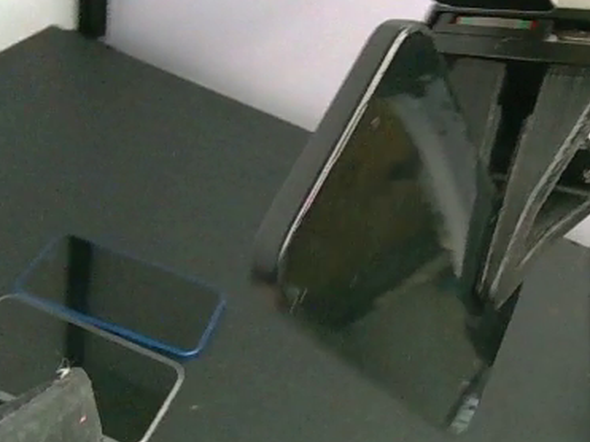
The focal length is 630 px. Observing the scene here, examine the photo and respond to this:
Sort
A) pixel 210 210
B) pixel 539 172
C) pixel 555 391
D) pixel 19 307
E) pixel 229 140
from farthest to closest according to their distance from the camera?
pixel 229 140
pixel 210 210
pixel 555 391
pixel 19 307
pixel 539 172

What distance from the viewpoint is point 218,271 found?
1.859 ft

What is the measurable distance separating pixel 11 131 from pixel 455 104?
0.576 metres

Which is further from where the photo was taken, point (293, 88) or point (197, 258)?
point (293, 88)

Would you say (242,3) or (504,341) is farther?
(242,3)

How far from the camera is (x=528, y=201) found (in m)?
0.191

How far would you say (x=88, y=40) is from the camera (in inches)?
30.82

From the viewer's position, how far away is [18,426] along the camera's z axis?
3.22 inches

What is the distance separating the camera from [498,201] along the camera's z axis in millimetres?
193

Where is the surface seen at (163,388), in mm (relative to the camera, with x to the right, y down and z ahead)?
(-93, 120, 470)

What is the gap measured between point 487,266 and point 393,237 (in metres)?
0.060

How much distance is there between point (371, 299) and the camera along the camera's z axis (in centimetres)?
14.9

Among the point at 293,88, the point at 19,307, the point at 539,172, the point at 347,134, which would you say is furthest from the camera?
the point at 293,88

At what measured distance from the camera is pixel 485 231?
188mm

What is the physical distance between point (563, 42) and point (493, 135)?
0.039 meters

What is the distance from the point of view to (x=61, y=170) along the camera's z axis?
2.008 feet

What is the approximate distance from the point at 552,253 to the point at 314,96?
0.347 m

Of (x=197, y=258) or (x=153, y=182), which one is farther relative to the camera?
(x=153, y=182)

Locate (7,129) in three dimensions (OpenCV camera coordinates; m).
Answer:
(-0.273, -0.088, 0.637)

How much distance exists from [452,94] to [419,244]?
0.039 metres

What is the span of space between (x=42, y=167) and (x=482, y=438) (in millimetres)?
460

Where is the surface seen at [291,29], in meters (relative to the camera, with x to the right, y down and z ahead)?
(-0.003, -0.228, 0.743)

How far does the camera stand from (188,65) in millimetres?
822
